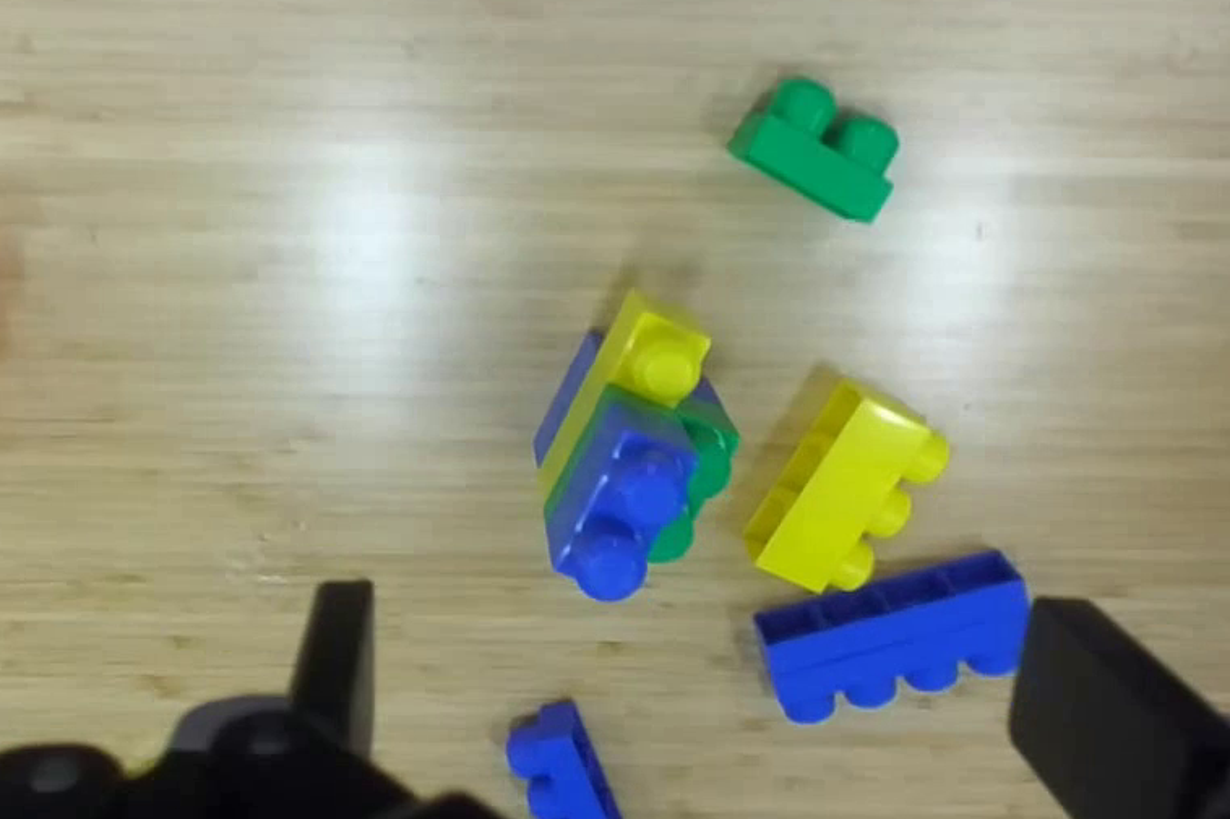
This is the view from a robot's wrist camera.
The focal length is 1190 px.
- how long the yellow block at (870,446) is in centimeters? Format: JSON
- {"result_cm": 9.6}
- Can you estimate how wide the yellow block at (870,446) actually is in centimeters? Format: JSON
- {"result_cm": 6.0}
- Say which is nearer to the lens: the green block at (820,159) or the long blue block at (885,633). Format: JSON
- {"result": "green block"}
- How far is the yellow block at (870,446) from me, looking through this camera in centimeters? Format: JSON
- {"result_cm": 54.0}
